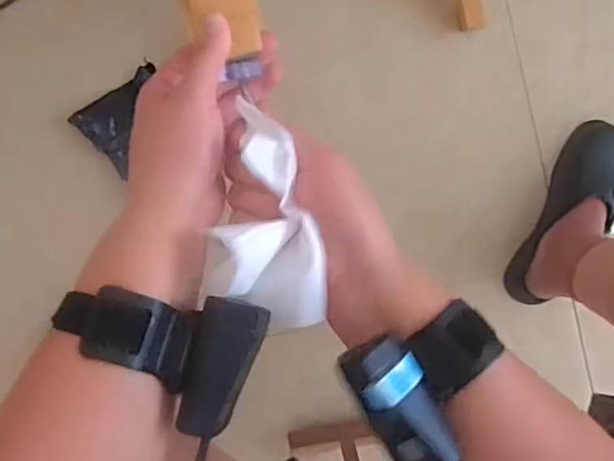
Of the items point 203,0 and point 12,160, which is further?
point 12,160

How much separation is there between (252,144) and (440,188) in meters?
0.530

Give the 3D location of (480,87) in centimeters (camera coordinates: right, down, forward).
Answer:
(23.4, -19.4, 79.4)

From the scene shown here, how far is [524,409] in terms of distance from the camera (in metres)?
0.312

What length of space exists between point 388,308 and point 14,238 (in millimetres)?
633

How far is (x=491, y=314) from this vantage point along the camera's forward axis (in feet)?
2.586

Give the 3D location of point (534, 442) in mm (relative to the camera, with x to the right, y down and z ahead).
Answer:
(117, 110, 305)

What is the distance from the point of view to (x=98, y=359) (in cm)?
27.2

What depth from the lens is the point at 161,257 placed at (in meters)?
0.293

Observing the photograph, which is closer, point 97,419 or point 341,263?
point 97,419

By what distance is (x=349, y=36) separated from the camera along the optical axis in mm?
795

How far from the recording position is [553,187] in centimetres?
78.8

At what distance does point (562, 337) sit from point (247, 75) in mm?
647

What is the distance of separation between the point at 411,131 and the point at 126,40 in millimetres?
407

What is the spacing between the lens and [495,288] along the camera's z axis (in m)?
0.788

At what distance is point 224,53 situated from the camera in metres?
0.323

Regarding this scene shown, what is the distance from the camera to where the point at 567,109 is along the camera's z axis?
2.626 ft

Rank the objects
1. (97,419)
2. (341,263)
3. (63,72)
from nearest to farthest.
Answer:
(97,419) < (341,263) < (63,72)

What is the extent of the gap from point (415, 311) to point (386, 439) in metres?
0.069

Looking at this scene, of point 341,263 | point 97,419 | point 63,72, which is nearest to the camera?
point 97,419

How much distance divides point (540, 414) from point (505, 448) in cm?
2.6

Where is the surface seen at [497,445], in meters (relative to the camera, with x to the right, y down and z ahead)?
(0.100, 0.113, 0.309)

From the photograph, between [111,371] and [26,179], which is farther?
[26,179]
